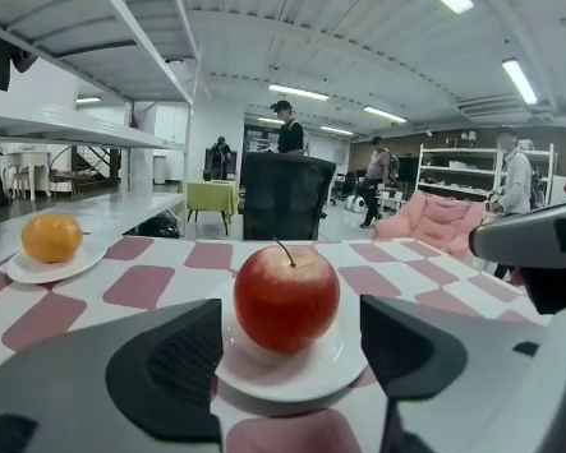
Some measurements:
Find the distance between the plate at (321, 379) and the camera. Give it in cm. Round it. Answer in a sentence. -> The picture puts the plate at (321, 379) at a depth of 11 centimetres.
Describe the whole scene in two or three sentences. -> In the foreground, two dark gripper fingers sit on either side of a red apple on a white plate, with an orange fruit on another plate to the left. The plates rest on a pink and white checkered surface. Behind it is a bright workshop-like room with shelves, a dark office chair, a pink armchair and several people standing or walking.
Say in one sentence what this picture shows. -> A gripper is positioned around a piece of fruit on a white plate, on a checkered surface in a large room with people in the background.
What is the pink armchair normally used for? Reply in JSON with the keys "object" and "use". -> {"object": "pink armchair", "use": "sitting and relaxing"}
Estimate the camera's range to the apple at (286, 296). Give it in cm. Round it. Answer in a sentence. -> The apple at (286, 296) appears at a camera distance of 12 centimetres.
